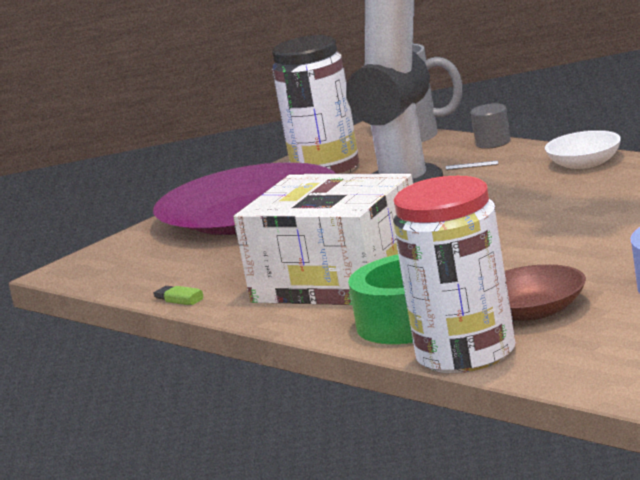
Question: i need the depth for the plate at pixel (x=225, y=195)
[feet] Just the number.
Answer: 8.3

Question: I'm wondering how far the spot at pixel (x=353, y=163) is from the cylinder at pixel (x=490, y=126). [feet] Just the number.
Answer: 0.5

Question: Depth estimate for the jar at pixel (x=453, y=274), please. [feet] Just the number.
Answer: 6.3

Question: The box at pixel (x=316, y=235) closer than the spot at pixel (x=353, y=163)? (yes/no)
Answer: yes

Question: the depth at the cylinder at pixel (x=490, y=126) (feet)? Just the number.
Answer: 8.3

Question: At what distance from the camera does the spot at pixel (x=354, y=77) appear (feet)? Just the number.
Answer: 7.7

